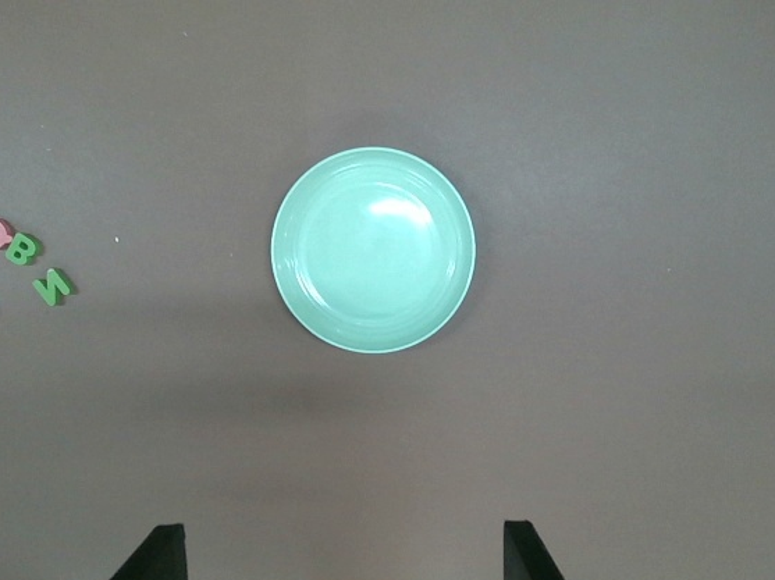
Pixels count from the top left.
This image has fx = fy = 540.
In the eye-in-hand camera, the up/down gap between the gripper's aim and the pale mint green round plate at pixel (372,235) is 4.5 inches up.
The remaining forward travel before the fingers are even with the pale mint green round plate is 15.3 inches.
